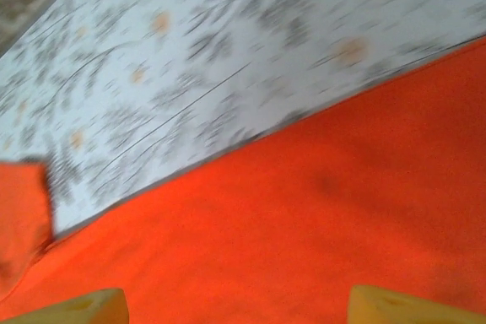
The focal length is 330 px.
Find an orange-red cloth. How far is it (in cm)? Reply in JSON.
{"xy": [5, 202], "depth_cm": 30.8}
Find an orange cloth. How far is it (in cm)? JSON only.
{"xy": [237, 259], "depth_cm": 18.8}
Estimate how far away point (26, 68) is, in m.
0.32
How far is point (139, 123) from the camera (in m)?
0.24
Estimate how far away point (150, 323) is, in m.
0.21
